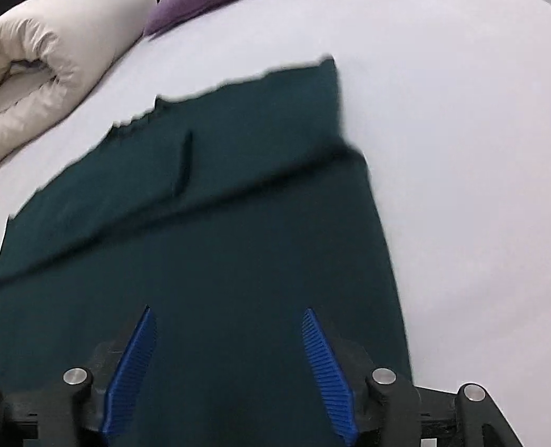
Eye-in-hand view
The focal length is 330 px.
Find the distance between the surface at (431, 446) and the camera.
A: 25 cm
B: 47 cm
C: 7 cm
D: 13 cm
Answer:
D
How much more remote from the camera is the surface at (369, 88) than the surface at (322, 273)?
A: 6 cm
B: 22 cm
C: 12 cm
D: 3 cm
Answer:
C
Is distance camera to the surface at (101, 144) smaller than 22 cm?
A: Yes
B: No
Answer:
B
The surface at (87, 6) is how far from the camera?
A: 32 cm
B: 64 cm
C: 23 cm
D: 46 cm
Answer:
B
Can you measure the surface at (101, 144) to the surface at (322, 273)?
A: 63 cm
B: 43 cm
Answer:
B
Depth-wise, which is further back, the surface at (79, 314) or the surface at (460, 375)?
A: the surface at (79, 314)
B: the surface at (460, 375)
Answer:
A
